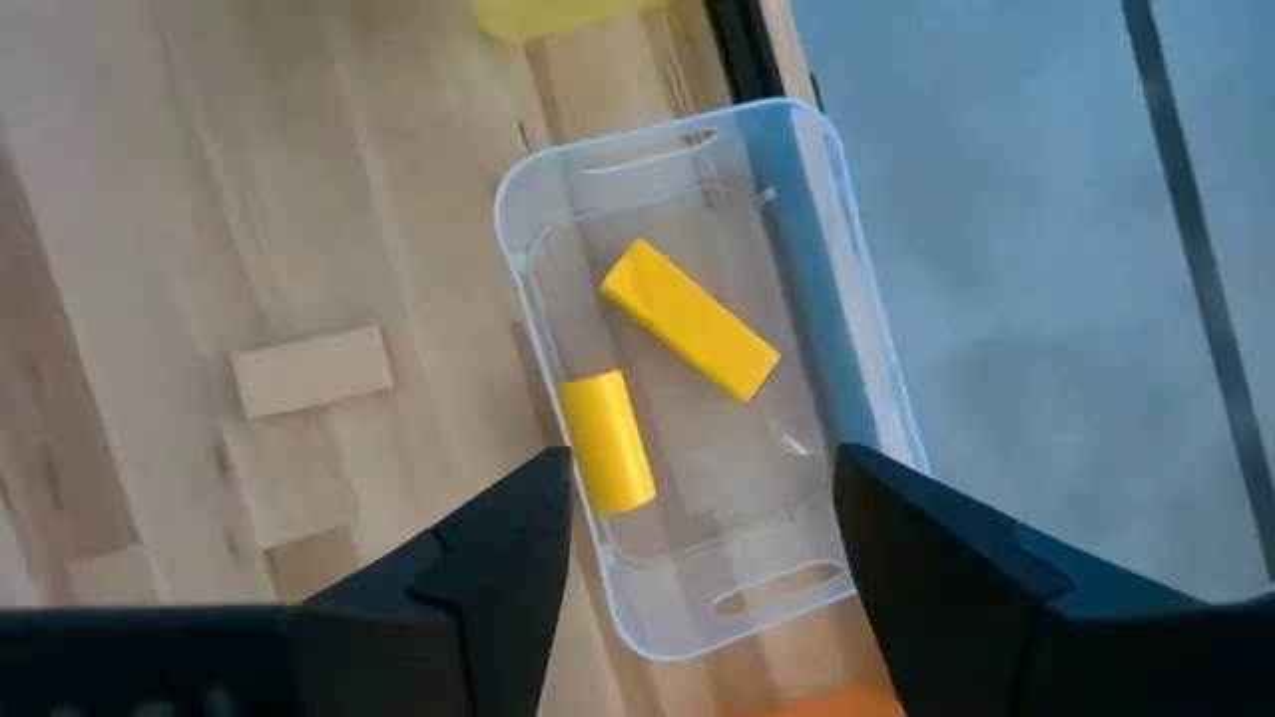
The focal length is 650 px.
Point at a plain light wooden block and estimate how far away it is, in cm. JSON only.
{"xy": [303, 375], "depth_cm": 28.1}
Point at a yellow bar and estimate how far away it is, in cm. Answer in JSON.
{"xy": [652, 289], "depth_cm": 30.2}
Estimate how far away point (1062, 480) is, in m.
1.35
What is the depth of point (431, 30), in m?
0.31
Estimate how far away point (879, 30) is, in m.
1.27
